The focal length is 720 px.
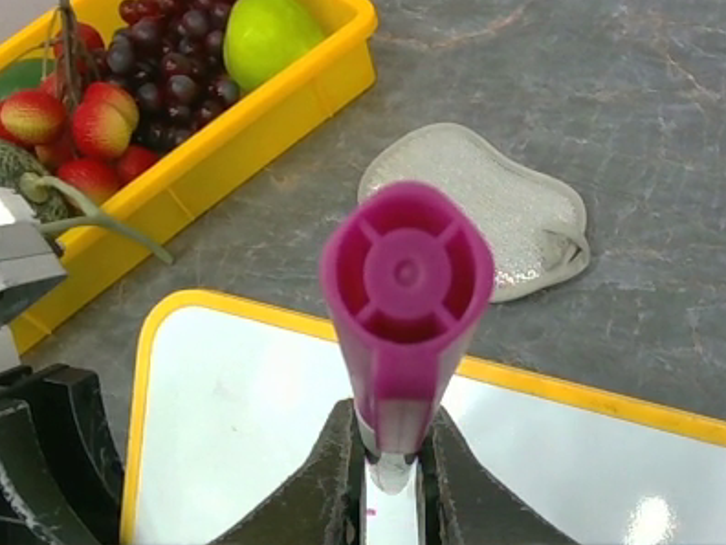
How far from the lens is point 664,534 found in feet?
0.57

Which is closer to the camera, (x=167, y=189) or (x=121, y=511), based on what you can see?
(x=121, y=511)

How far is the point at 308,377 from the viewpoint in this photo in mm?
233

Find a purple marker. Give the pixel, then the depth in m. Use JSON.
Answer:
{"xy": [404, 307], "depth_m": 0.057}

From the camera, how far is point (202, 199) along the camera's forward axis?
51.7cm

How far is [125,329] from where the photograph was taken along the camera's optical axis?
493 mm

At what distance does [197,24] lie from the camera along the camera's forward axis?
564mm

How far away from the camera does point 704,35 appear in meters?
0.49

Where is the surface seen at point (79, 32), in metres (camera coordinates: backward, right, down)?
(-0.550, -0.206, -0.174)

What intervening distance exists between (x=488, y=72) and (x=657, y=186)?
15.8cm

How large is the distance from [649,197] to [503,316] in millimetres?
118

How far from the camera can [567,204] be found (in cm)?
42.7

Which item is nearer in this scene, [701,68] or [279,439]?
[279,439]

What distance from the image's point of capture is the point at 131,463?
0.26 meters

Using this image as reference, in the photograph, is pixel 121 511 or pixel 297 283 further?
pixel 297 283

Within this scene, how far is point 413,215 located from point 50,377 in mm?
259

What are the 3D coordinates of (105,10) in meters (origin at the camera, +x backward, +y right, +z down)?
(-0.626, -0.213, -0.217)

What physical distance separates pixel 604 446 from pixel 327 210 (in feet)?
1.11
